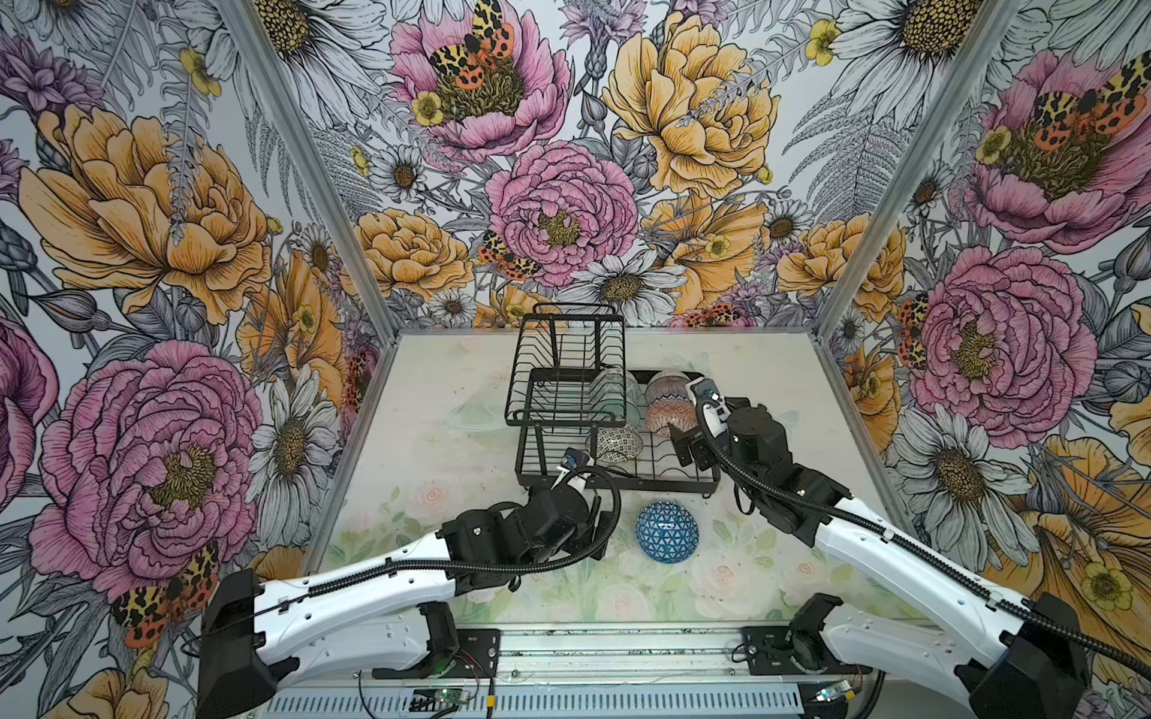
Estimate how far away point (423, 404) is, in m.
1.09
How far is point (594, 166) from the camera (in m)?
0.94
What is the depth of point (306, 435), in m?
0.92
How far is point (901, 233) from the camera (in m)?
0.98
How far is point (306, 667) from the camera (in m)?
0.49
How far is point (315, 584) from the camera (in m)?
0.45
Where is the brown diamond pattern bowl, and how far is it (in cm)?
(620, 443), 99.1 cm
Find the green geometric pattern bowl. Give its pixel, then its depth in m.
(618, 393), 0.791 m
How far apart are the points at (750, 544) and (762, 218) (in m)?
0.70
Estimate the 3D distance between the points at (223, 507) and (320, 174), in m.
0.64
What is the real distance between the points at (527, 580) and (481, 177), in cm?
80.3
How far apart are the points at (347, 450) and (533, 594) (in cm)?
56.8
